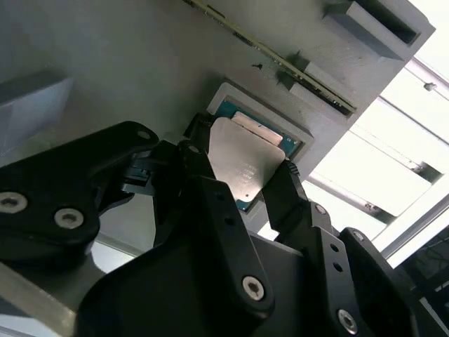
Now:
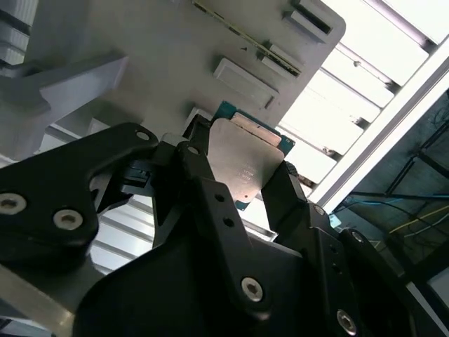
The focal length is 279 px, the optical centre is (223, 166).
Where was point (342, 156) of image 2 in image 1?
[394, 217]
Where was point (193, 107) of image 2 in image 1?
hidden
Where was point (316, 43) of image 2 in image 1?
[376, 58]
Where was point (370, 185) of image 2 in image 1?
hidden
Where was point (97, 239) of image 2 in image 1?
hidden
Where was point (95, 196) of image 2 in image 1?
on the gripper
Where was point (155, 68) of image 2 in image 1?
[116, 96]
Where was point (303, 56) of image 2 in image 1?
[353, 79]
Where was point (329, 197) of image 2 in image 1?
hidden
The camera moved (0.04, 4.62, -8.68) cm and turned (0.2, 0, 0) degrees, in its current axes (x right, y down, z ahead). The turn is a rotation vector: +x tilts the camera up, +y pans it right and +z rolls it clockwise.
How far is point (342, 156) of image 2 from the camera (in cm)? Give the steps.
In image 1: (394, 217)
Lens distortion: small
Corrected for the turn = (394, 217) rotated by (-0.2, 0, 0) degrees = (394, 218)
Shift in y = 218 - 156 = 62 px
Pixels from centre = 218 - 166 = 52 px
Depth = (focal length · move down - pixels from centre · move ahead) / shift = (279 · 4.62 - 52 · (-8.68)) / 62 = (1288.98 - (-451.36)) / 62 = 1740.34 / 62 = 28.1 cm
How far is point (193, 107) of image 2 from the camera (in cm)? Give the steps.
In image 1: hidden, so can't triangulate
Depth by eye ≈ 24.8 cm
